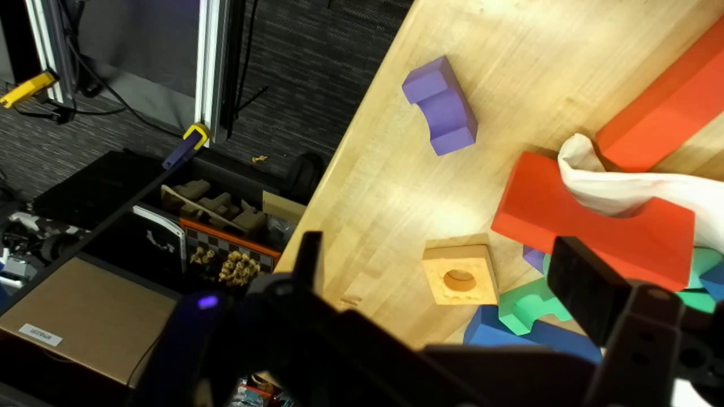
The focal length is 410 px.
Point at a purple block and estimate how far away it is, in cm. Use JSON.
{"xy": [443, 107], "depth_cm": 37.8}
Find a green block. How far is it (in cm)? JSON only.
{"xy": [531, 305], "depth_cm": 49.4}
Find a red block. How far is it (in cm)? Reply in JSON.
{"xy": [582, 217], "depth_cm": 35.6}
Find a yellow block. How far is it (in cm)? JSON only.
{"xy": [452, 263], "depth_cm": 49.5}
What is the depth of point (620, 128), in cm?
34.3
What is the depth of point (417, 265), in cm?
54.0
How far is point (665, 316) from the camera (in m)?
0.108
